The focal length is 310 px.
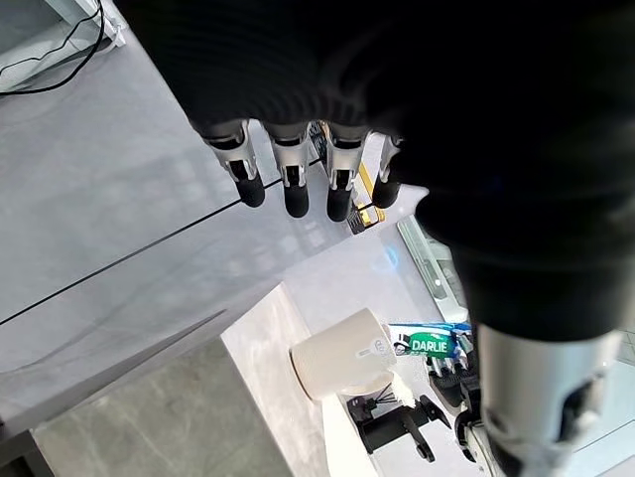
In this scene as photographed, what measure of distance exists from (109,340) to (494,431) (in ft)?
2.369

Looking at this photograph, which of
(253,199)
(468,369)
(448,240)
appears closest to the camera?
(448,240)

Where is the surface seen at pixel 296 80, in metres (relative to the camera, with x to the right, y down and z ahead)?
(-0.006, -0.042, 0.074)

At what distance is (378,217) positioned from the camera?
0.641m

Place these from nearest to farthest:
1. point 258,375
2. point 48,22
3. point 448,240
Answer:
point 448,240 → point 258,375 → point 48,22

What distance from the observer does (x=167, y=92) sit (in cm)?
63.5

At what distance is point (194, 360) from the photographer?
0.227 m

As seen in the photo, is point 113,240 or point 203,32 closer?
point 203,32

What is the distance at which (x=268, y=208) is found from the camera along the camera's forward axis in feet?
2.175

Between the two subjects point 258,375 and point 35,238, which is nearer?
point 258,375

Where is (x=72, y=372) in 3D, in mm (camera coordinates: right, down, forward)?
(-503, 232, 629)

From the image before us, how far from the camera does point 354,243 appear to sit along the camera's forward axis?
68.2 cm

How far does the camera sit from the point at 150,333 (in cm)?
64.4

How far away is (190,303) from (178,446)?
0.462m

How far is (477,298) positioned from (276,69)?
75 mm

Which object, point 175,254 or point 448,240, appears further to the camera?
point 175,254

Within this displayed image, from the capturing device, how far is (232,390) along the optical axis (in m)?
0.228

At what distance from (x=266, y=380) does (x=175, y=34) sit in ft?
0.824

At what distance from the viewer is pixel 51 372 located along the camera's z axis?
0.625m

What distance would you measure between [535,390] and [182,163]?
0.690 metres

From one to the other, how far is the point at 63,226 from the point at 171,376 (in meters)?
0.583

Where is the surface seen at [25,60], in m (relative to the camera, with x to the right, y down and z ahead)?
(-0.561, -0.371, 0.578)

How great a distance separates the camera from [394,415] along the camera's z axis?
2.084ft
